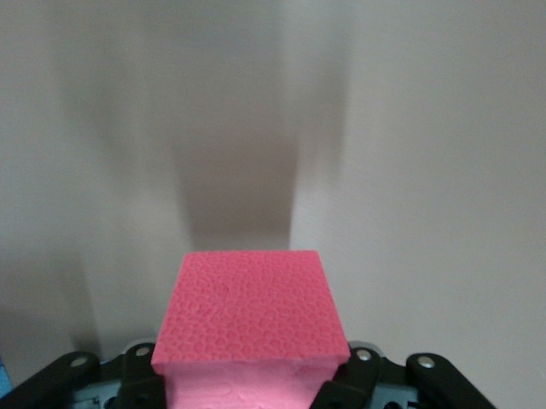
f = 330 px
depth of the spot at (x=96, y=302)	22.4 centimeters
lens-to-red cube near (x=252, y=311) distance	11.8 centimeters
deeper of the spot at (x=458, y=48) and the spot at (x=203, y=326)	The spot at (x=458, y=48)
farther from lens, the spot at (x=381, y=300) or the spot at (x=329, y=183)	The spot at (x=381, y=300)
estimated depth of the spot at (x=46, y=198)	19.3 centimeters
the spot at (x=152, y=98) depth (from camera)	17.4 centimeters
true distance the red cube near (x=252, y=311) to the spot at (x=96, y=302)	15.8 centimeters
